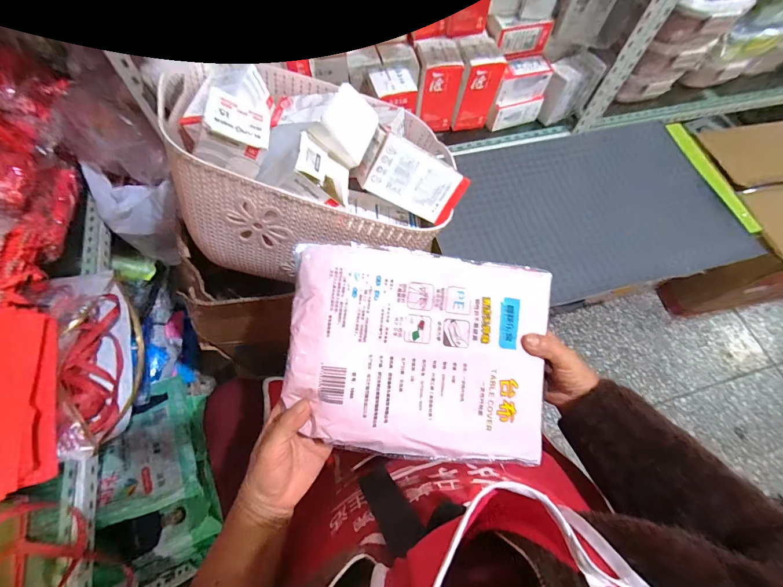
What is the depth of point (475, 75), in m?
0.746
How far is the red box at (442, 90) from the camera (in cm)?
77.7
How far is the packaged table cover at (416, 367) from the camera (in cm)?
35.7
